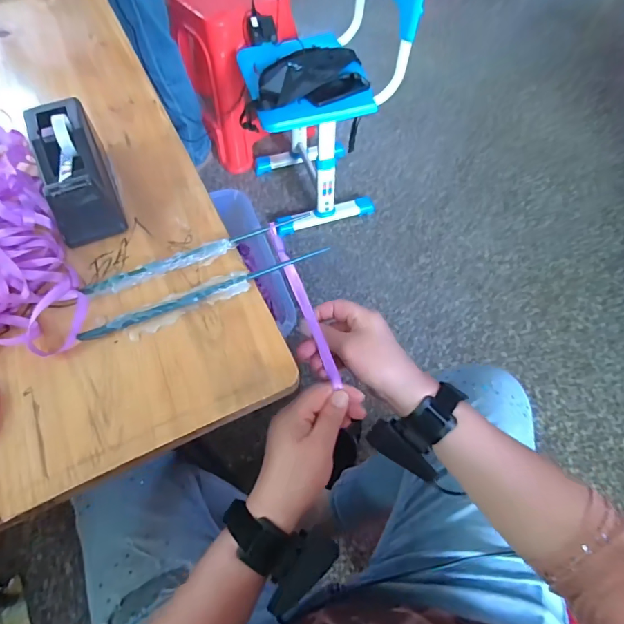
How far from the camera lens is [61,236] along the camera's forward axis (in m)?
0.409

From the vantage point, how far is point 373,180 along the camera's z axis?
1.464m

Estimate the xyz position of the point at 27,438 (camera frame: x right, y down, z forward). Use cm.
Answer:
(-21.9, 9.7, 32.1)

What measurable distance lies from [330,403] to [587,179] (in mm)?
1478

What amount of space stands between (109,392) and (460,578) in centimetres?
40.5

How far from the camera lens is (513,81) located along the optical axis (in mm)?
1698

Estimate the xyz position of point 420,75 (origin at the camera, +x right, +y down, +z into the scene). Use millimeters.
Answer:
(446, -974, 1710)

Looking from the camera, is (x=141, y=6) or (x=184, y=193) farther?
(x=141, y=6)

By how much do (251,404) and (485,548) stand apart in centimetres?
33.1

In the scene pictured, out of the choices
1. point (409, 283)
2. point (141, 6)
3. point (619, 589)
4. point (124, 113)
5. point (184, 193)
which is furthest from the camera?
point (409, 283)

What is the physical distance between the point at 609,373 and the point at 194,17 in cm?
150.2

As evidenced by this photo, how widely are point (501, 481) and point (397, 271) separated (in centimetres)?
94.3

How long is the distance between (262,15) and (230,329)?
45.58 inches

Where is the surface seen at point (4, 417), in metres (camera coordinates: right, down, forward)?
(-0.244, 0.083, 0.330)

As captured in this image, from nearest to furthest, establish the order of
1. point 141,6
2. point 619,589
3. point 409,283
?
point 619,589 < point 141,6 < point 409,283

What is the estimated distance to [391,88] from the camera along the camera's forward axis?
1.031 m

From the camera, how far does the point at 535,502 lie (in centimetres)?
35.8

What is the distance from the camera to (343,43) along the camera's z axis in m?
1.198

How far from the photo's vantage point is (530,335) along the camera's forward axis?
115.5 cm

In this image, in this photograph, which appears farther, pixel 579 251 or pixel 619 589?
pixel 579 251

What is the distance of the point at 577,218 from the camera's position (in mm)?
1344

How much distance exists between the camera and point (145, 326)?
0.366 metres

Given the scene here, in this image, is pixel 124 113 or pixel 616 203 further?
pixel 616 203
